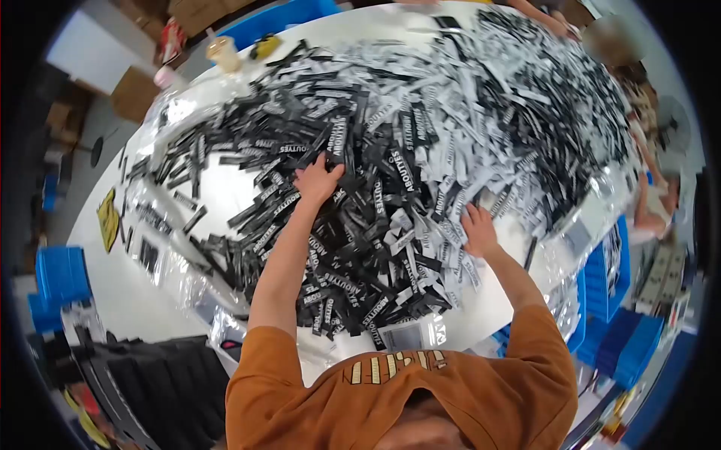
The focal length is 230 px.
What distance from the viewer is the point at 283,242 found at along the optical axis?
1.213 ft

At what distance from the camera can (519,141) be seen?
0.504 m

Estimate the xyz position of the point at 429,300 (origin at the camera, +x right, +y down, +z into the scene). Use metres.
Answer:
(0.169, 0.182, 0.523)

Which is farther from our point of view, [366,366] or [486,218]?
[486,218]

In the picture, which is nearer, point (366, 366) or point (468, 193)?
point (366, 366)

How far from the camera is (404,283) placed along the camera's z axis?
0.521m

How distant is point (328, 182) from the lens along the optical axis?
1.464ft

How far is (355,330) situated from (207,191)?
0.555 metres

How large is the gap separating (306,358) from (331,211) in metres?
0.381

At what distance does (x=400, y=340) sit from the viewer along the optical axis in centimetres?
52.9

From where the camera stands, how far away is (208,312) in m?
0.479

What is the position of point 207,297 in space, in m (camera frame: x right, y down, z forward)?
(-0.395, 0.187, 0.481)

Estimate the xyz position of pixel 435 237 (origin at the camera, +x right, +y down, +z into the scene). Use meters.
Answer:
(0.168, 0.028, 0.502)

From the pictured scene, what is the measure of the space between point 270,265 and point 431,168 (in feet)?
1.205

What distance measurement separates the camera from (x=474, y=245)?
52.0cm

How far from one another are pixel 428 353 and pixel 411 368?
0.084 metres

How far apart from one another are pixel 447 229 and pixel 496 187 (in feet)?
0.656

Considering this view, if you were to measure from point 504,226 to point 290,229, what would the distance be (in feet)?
1.823

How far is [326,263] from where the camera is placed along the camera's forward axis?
49.0 cm

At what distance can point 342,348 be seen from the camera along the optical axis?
1.731ft
